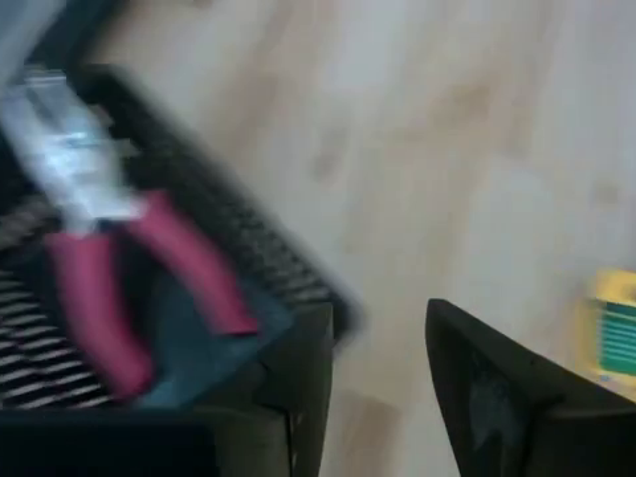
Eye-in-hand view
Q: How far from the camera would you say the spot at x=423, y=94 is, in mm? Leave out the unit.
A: 251
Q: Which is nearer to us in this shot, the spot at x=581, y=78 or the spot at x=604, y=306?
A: spot at x=604, y=306
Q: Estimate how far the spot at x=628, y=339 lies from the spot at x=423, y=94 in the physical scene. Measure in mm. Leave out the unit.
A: 170
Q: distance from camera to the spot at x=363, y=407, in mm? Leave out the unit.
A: 200
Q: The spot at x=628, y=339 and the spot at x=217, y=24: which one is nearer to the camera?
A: spot at x=628, y=339
